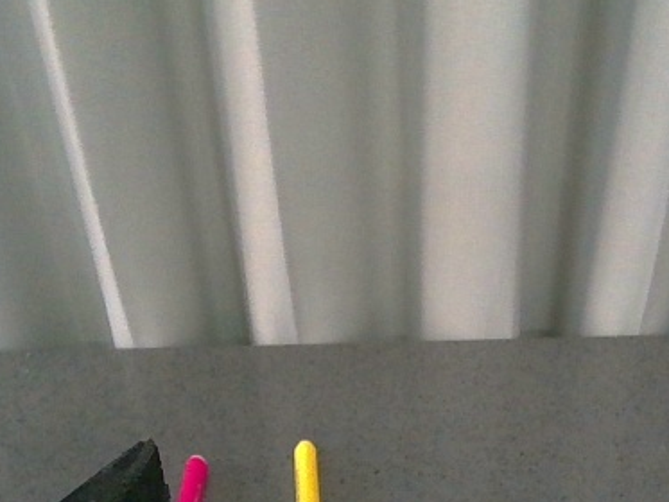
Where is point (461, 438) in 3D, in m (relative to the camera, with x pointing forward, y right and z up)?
(0.530, 0.097, -0.143)

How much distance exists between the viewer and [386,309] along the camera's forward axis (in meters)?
0.696

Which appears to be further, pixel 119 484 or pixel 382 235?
pixel 382 235

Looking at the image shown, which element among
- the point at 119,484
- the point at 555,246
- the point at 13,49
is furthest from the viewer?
the point at 555,246

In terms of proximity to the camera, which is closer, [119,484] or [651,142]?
[119,484]

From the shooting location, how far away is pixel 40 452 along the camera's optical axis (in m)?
0.546

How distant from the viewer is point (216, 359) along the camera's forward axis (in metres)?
0.655

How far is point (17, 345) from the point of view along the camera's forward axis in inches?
28.15

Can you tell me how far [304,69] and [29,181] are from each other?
0.272m

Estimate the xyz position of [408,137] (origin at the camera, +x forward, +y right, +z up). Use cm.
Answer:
(61.2, 6.3, 9.6)

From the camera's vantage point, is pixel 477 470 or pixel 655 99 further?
pixel 655 99

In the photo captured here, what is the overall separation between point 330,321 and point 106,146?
249 mm

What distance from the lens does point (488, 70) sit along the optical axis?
0.556 metres

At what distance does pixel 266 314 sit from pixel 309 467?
0.649 ft

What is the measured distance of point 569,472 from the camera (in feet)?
1.598

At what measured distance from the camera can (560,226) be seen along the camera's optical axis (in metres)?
0.653

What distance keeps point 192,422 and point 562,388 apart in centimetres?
30.5

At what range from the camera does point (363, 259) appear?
2.179 ft

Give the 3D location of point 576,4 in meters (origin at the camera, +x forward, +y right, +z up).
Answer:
(0.565, 0.191, 0.194)

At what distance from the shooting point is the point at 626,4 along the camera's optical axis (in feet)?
1.786

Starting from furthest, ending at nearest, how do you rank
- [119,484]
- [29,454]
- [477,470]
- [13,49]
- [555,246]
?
[555,246] → [13,49] → [29,454] → [477,470] → [119,484]

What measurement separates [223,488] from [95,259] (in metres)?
0.253

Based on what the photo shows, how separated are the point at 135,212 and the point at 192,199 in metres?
0.052
